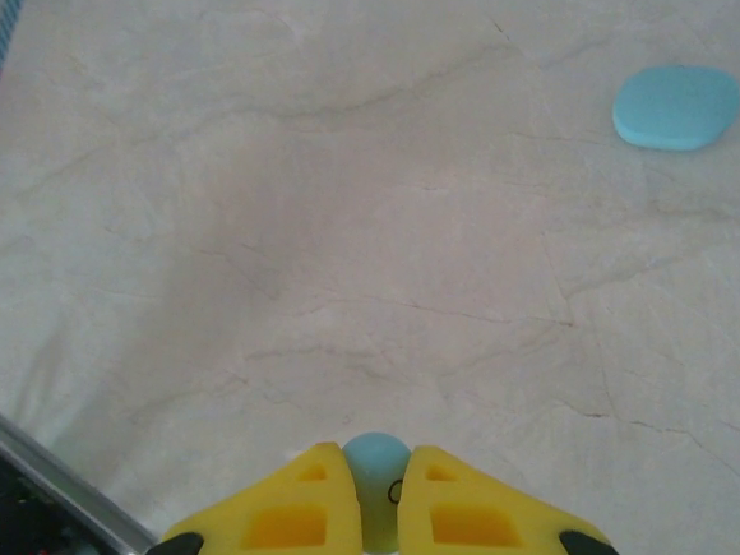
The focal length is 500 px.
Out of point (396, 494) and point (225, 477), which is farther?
point (225, 477)

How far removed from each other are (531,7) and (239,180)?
0.24 m

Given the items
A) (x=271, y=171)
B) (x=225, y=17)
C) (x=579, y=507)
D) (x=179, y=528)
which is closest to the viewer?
(x=179, y=528)

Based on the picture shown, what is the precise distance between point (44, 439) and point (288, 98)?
1.258 feet

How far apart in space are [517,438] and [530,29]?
260 millimetres

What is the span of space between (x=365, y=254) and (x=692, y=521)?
247mm

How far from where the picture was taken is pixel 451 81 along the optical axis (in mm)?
344

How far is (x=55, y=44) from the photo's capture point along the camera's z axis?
0.51m

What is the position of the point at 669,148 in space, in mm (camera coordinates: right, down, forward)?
(168, -72, 281)

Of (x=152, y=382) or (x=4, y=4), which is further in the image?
(x=4, y=4)

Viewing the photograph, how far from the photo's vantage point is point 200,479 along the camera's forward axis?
1.274 feet

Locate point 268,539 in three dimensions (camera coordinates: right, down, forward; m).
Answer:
(-0.015, 0.038, 0.071)

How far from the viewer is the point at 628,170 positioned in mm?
295

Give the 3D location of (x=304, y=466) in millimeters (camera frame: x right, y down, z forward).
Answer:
(-11, 31, 81)

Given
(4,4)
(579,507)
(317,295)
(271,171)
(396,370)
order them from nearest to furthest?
(579,507), (396,370), (317,295), (271,171), (4,4)

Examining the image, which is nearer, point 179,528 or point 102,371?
point 179,528

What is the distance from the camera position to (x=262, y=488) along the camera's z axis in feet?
0.24

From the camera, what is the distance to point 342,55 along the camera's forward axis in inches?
14.93

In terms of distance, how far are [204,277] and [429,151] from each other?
205mm

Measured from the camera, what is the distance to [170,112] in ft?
1.45

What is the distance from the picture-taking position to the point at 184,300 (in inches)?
16.25

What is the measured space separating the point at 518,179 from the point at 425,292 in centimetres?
9.4

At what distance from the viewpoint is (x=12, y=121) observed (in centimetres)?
52.7
